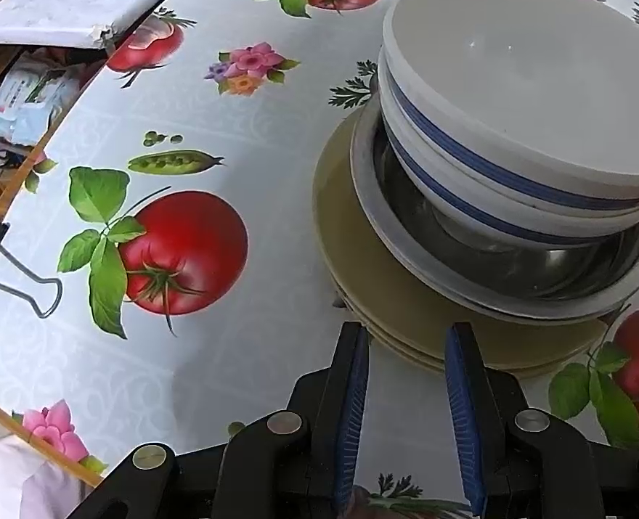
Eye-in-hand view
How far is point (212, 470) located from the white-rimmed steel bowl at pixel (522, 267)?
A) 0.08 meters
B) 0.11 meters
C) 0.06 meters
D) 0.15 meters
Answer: B
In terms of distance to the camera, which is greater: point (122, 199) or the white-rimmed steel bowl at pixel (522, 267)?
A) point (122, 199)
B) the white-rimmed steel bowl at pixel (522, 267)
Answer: A
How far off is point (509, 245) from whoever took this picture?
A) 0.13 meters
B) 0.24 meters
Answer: A
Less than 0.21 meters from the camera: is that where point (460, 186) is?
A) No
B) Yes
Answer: B
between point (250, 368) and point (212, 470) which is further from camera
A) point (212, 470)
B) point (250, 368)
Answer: B
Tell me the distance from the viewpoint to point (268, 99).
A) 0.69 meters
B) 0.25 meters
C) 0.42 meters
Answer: B
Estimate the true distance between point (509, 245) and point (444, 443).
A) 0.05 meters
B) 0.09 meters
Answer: B
